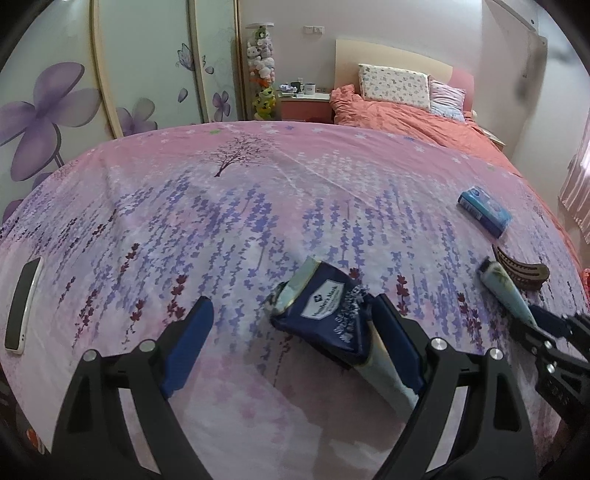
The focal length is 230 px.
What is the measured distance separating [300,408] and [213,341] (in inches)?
2.73

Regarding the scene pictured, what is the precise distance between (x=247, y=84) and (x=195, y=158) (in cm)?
198.9

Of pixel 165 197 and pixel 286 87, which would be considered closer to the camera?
pixel 165 197

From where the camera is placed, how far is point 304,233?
0.642ft

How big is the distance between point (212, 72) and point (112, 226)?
5.253ft

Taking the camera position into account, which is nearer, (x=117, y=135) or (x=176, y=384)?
(x=176, y=384)

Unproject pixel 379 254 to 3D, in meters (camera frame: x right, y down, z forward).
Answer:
(0.072, 0.011, 0.180)

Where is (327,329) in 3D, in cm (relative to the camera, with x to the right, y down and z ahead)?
(1.7, 4.5, 10.8)

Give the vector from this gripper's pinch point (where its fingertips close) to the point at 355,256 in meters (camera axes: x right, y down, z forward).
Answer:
(0.050, -0.022, 0.048)

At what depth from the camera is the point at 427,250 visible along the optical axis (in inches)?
7.18

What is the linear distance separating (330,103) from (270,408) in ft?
6.060

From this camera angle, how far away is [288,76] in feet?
5.670

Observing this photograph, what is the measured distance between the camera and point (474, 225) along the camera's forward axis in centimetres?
20.7

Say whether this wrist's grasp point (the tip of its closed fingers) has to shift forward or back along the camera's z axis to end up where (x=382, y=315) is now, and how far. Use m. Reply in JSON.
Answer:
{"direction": "back", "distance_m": 0.033}

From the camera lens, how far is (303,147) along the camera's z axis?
1.024ft

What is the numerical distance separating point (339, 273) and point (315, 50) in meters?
2.242

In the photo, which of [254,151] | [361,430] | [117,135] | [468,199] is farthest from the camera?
[117,135]

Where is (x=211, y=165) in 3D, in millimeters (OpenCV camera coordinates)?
(-112, -102, 281)

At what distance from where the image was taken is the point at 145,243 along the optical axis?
0.186 meters

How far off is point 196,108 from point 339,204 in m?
1.429

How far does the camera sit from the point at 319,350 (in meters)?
0.128

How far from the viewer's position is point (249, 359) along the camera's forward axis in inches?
4.88

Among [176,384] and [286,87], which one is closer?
[176,384]

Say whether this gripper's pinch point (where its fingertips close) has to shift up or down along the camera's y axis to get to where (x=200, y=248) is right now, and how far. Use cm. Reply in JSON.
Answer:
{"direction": "up", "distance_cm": 2.8}

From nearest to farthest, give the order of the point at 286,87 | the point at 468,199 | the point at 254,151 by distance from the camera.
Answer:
the point at 468,199, the point at 254,151, the point at 286,87

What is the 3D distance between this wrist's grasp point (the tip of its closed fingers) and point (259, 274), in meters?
0.046

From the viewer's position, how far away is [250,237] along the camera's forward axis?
0.192 meters
